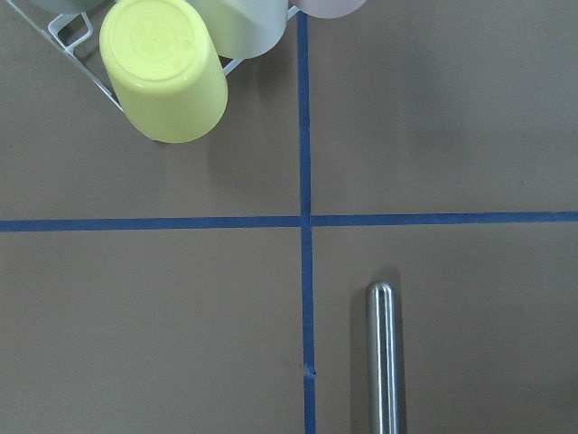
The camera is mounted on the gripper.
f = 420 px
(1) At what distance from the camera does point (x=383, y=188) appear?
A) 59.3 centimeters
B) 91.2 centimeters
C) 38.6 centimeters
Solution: C) 38.6 centimeters
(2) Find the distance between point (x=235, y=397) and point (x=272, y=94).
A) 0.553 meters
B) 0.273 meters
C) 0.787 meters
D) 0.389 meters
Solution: B) 0.273 meters
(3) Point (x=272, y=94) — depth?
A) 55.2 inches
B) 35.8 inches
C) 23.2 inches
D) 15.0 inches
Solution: D) 15.0 inches
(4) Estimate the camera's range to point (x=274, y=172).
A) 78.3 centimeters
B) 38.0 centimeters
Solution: B) 38.0 centimeters
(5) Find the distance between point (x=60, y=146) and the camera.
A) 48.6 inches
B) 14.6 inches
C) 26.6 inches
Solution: B) 14.6 inches
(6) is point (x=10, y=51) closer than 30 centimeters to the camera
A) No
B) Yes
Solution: A) No
